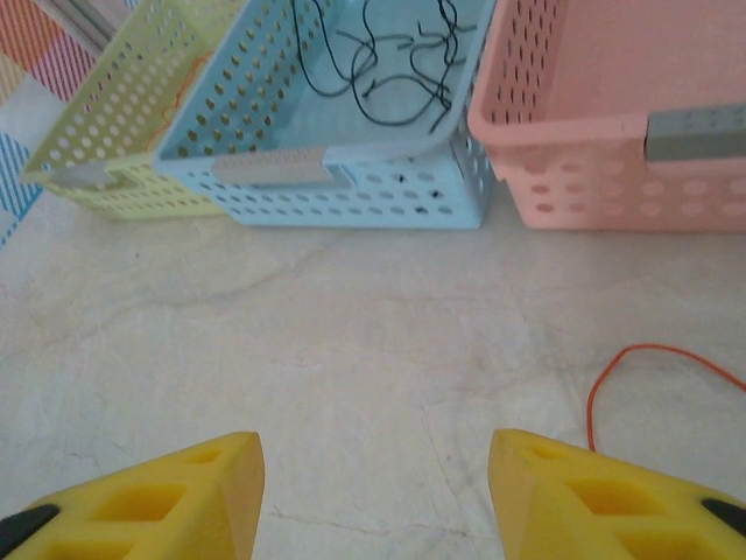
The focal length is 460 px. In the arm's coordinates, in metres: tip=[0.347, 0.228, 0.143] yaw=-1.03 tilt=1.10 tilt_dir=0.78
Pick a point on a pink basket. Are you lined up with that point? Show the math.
Pink basket: pixel (595, 121)
Where the gripper would land if lowered vertically: (503, 520)
Gap right in the image ≈ 0.069 m
Gap up in the image ≈ 0.114 m
Image right, in the arm's axes = (cos(yaw), sin(yaw)) = (cos(-1.03), sin(-1.03)) = (0.515, -0.857)
Image up, in the arm's axes = (-sin(yaw), cos(yaw)) = (0.857, 0.515)
Move = gap right × image right + gap up × image up = 0.069 × (0.515, -0.857) + 0.114 × (0.857, 0.515) = (0.133, 0.000) m
Target = tip + move = (0.347, 0.228) + (0.133, 0.000) = (0.480, 0.228) m
Length of the move = √(0.133² + 0.000²) = 0.133 m
Lined up (within 0.02 m)? 0.133 ≥ 0.02, so no
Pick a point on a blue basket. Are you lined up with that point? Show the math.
Blue basket: pixel (283, 154)
Where the gripper would land if lowered vertically: (503, 520)
Gap right in the image ≈ -0.066 m
Gap up in the image ≈ 0.161 m
Image right, in the arm's axes = (cos(yaw), sin(yaw)) = (cos(-1.03), sin(-1.03)) = (0.515, -0.857)
Image up, in the arm's axes = (-sin(yaw), cos(yaw)) = (0.857, 0.515)
Move = gap right × image right + gap up × image up = -0.066 × (0.515, -0.857) + 0.161 × (0.857, 0.515) = (0.104, 0.139) m
Target = tip + move = (0.347, 0.228) + (0.104, 0.139) = (0.451, 0.367) m
Length of the move = √(0.104² + 0.139²) = 0.174 m
Lined up (within 0.02 m)? 0.174 ≥ 0.02, so no
